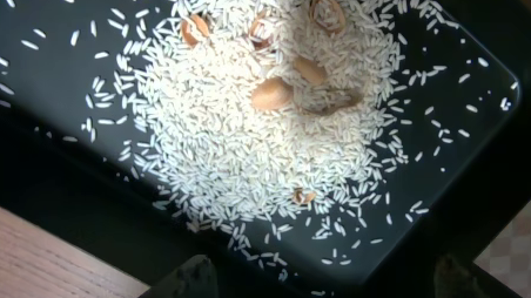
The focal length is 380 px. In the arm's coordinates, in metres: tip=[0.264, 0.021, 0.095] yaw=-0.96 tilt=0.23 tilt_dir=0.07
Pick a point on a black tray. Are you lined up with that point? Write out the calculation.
Black tray: at (40, 176)
Where the gripper would land: (298, 156)
Gap right in the image ≈ -0.115 m
Gap up in the image ≈ -0.002 m
Image right, in the arm's axes = (cos(yaw), sin(yaw)) = (cos(-0.96), sin(-0.96)) = (0.574, -0.819)
Image up, in the arm's axes = (-sin(yaw), cos(yaw)) = (0.819, 0.574)
Move = gap right · image right + gap up · image up = -0.115 · (0.574, -0.819) + (-0.002) · (0.819, 0.574) = (-0.068, 0.093) m
New position = tip + move = (0.264, 0.021) + (-0.068, 0.093) = (0.196, 0.114) m
Distance to move = √((-0.068)² + 0.093²) = 0.115 m
Lined up (within 0.02 m)? 0.115 ≥ 0.02, so no
